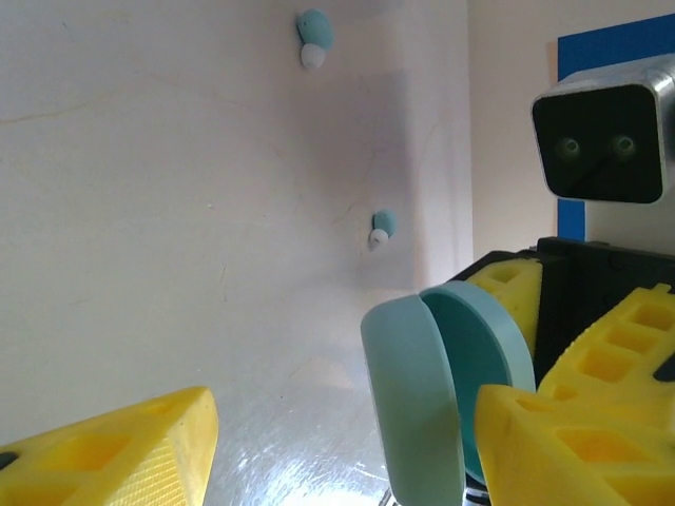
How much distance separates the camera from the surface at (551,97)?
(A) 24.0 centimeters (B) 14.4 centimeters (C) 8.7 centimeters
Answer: B
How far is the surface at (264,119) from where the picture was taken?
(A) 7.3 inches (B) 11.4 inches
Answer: A
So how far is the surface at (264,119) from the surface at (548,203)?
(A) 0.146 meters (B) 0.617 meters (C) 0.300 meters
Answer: B
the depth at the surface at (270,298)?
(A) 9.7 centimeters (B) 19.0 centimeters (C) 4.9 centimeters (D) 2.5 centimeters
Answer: B
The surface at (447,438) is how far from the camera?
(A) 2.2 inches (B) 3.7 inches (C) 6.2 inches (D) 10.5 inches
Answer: B
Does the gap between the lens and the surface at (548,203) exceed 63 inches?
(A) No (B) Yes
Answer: A
